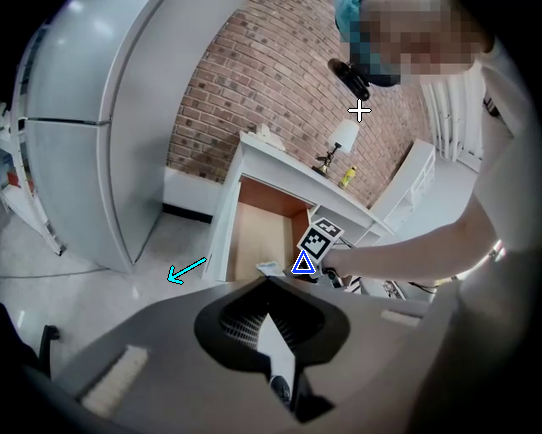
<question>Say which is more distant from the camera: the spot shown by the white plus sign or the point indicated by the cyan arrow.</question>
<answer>spot shown by the white plus sign</answer>
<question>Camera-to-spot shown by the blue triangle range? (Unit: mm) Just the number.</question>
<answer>300</answer>
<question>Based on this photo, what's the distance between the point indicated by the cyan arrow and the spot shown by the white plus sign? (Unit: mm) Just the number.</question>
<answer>1764</answer>
